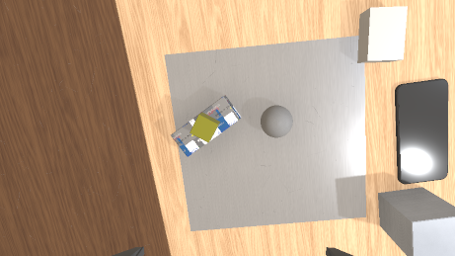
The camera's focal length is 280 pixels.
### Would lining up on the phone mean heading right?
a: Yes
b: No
a

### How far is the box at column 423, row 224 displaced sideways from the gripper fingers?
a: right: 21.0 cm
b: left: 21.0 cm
a

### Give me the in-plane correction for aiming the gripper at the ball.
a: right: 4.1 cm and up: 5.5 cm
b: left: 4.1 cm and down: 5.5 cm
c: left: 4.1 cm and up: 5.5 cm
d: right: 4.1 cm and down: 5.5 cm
a

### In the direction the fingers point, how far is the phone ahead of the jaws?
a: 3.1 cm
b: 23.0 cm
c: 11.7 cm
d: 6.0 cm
b

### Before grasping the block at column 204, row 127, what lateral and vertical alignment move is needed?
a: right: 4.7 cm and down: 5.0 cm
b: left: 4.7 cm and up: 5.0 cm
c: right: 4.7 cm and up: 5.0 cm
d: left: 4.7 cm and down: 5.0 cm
b

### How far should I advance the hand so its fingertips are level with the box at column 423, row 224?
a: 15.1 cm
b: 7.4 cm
a

